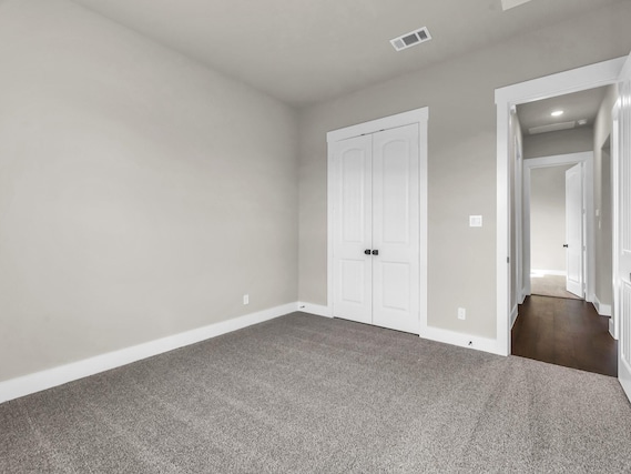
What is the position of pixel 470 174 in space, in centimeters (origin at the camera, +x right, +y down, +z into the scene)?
(153, -61, 312)

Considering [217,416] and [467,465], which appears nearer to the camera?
[467,465]

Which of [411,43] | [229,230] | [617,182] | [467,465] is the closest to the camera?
[467,465]

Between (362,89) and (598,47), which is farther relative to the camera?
(362,89)

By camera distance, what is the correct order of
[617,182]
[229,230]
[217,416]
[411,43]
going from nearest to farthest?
[217,416] < [617,182] < [411,43] < [229,230]

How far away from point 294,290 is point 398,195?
2.00m

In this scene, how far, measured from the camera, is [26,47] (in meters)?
2.38

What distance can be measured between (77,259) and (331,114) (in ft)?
10.6

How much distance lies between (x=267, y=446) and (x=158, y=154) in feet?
8.69

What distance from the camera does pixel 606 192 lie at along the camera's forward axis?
13.5 feet

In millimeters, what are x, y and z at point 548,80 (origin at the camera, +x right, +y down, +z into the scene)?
(2007, -1345, 2694)

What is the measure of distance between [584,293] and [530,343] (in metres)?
3.14

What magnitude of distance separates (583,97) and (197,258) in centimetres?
504

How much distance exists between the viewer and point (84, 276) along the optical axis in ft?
8.73

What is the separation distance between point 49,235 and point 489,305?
3.73m

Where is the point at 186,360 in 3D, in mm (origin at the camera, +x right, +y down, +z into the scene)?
(-1145, 1103, 2949)

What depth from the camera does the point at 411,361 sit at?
2.82m

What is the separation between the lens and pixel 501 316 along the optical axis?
9.60ft

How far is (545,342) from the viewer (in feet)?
10.8

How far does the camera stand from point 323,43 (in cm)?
307

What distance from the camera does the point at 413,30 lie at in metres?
2.81

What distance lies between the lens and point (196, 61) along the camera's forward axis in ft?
11.2

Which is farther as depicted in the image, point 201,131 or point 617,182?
point 201,131
